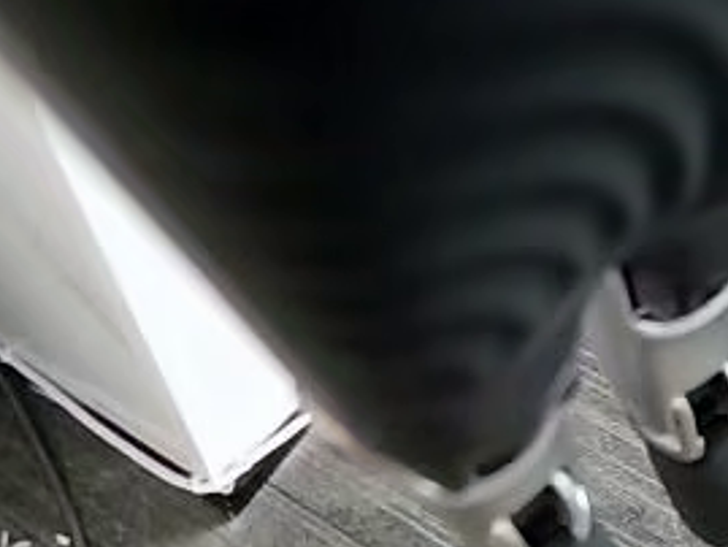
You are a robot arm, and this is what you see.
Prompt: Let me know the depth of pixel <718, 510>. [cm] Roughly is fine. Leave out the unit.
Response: 14

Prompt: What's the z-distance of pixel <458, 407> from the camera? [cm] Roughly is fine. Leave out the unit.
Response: 8

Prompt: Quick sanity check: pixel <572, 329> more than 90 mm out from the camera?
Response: No

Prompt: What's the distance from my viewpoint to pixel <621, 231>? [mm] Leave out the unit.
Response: 59

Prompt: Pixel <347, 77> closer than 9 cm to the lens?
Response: Yes

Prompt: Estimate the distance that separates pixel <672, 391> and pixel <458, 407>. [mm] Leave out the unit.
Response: 61

